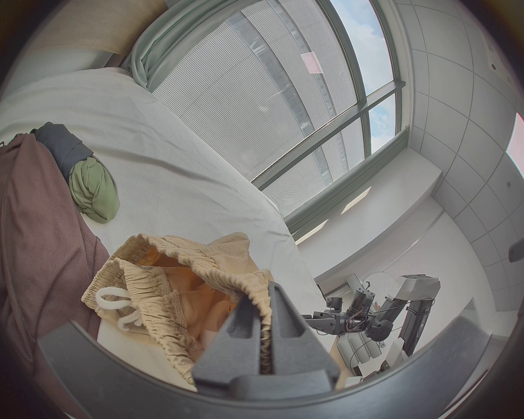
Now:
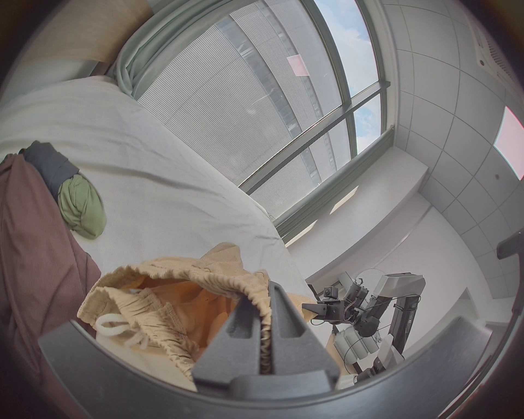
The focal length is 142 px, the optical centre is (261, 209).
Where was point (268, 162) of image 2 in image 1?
[282, 159]
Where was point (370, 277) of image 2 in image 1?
[378, 281]
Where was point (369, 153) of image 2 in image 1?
[383, 154]
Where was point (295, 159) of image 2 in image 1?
[307, 158]
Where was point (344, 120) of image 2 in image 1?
[358, 119]
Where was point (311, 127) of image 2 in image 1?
[324, 126]
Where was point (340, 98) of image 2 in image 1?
[355, 97]
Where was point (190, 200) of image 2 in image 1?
[205, 191]
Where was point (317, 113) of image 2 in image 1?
[330, 112]
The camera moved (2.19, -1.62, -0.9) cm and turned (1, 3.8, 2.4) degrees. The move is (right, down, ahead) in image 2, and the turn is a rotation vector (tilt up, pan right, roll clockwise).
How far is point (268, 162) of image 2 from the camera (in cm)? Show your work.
In image 1: (282, 159)
Lens distortion: small
Without the rotation = (282, 159) rotated by (-1, -3.8, -2.4) degrees = (270, 161)
Parallax in x = 270 - 268 = 2 px, too small to triangulate
Estimated depth: about 152.5 cm
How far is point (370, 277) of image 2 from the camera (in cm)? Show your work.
In image 1: (378, 281)
Lens distortion: too large to triangulate
Estimated depth: about 191.3 cm
